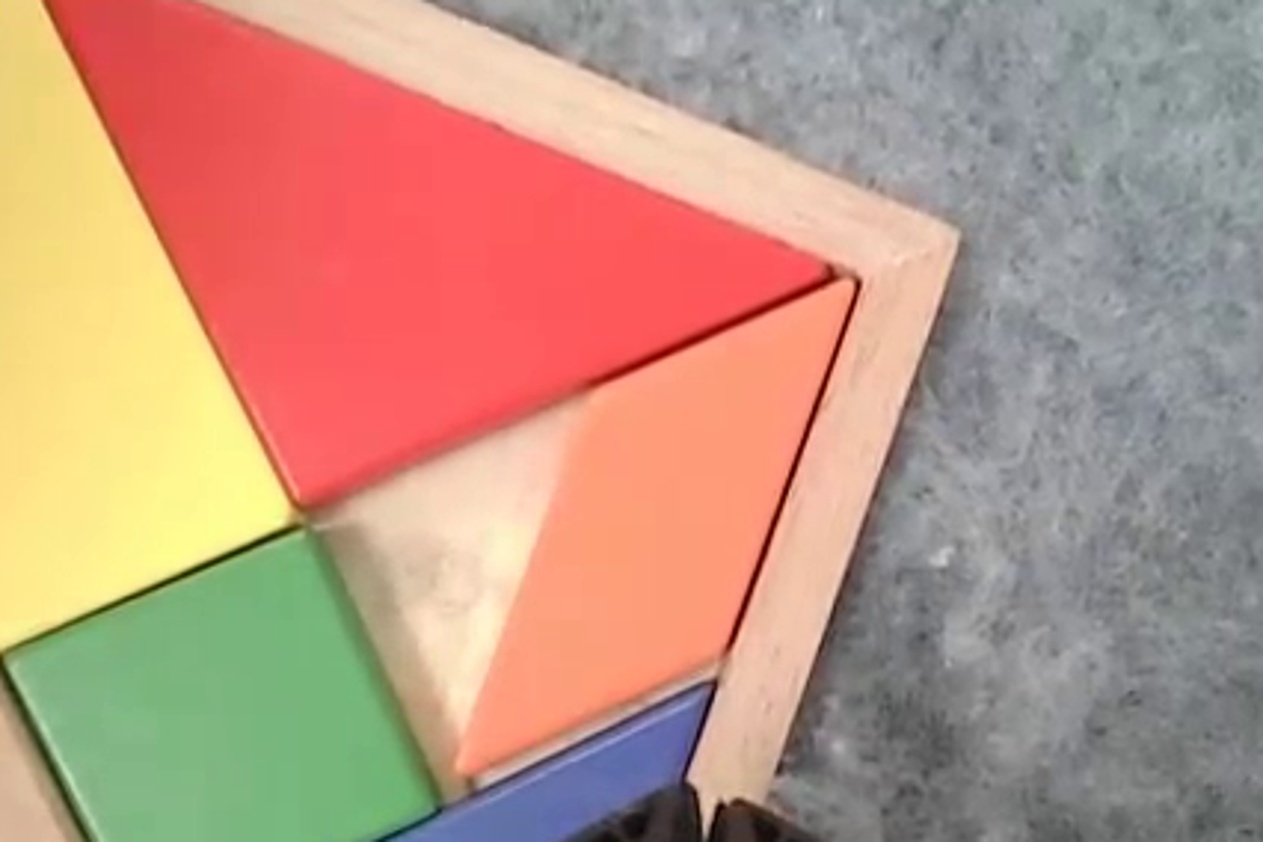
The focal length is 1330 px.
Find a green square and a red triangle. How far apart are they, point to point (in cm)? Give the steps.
Green square: at (214, 724), depth ≈ 15.0 cm
Red triangle: at (392, 238), depth ≈ 15.3 cm
Gap across the image ≈ 5.8 cm
Depth gap = 15.3 - 15.0 = 0.3 cm
Total distance = √(gap across the image² + depth gap²) = √(5.8² + 0.3²) = 5.8 cm
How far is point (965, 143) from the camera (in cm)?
17.3
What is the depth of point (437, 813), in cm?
15.5
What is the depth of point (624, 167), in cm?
15.8
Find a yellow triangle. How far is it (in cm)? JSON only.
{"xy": [19, 443], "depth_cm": 14.6}
